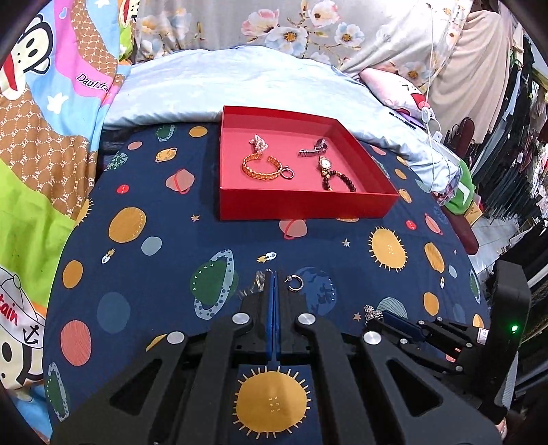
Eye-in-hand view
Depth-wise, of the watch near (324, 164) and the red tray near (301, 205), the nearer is the red tray.
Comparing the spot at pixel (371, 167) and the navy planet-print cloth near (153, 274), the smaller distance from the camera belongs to the navy planet-print cloth near (153, 274).
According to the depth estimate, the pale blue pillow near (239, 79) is 20.3in from the camera.
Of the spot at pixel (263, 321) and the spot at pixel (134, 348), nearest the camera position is the spot at pixel (263, 321).
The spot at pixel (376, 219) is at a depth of 11.4in.
